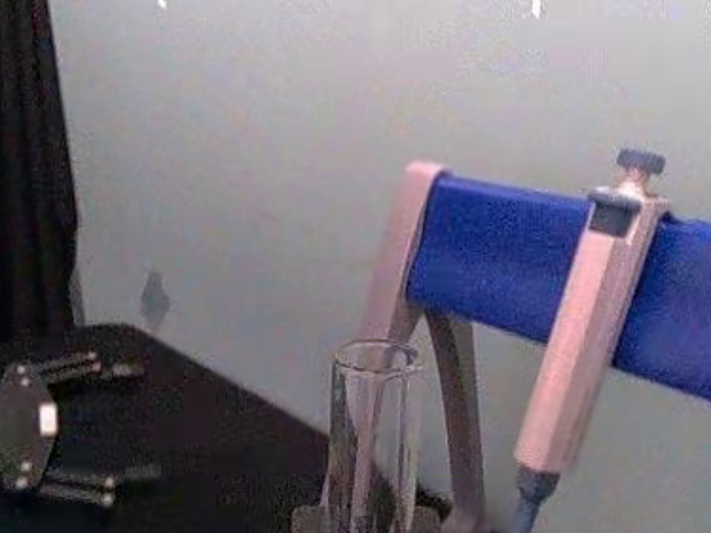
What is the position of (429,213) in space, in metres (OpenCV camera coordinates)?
(0.039, -0.028, 0.401)

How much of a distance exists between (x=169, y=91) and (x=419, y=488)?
18.55 inches

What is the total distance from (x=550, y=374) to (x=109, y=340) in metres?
0.676

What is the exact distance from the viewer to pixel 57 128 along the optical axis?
0.955 metres

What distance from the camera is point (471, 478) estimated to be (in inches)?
19.87

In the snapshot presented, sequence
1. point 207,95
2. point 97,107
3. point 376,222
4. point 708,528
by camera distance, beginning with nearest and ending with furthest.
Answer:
point 708,528 < point 376,222 < point 207,95 < point 97,107

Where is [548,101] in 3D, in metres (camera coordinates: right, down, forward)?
(0.119, -0.102, 0.468)

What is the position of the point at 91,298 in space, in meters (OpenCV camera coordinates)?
(-0.356, 0.044, 0.997)

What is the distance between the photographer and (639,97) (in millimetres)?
427

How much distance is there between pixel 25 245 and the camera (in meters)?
0.955

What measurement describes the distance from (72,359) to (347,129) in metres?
0.284

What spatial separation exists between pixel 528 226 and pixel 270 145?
1.194ft

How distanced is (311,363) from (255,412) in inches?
3.18

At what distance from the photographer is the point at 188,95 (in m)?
0.753

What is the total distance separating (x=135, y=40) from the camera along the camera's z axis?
0.808 meters

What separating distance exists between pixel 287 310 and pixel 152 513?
22.7 centimetres

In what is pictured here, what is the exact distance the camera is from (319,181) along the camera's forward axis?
25.08 inches

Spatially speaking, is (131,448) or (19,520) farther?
(131,448)

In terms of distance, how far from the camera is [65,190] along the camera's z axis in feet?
3.182

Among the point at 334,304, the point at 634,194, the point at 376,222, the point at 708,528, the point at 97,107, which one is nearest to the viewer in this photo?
the point at 634,194

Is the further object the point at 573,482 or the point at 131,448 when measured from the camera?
the point at 131,448

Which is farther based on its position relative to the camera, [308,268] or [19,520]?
[308,268]

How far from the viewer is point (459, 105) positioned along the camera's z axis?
0.519 metres
